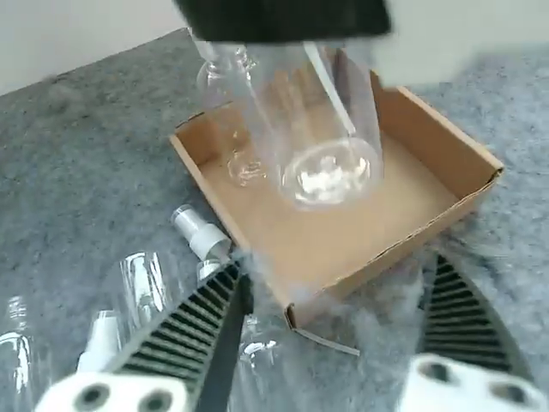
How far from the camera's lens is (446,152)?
258 millimetres

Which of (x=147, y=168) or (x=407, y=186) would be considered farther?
(x=147, y=168)

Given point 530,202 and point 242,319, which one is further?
point 530,202

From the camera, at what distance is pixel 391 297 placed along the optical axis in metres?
0.233

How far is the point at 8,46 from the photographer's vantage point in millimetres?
355

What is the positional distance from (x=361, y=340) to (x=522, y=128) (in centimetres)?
20.4

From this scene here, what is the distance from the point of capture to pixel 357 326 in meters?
0.226

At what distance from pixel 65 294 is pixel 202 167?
0.422 ft

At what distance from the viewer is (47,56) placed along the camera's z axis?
375 millimetres

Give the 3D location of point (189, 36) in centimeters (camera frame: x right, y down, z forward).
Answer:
(-8.8, -17.5, 40.2)

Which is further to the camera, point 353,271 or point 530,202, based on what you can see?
point 530,202

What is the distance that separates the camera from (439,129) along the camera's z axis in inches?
9.99

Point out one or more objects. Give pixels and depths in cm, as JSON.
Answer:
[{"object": "cardboard box", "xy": [437, 150], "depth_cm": 26.4}]

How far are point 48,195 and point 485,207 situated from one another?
32.1 centimetres

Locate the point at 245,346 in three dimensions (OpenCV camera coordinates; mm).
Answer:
(-16, 82, 227)

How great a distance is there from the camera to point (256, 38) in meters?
0.079

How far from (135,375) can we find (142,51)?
38.5 centimetres

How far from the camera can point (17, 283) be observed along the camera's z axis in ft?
0.869
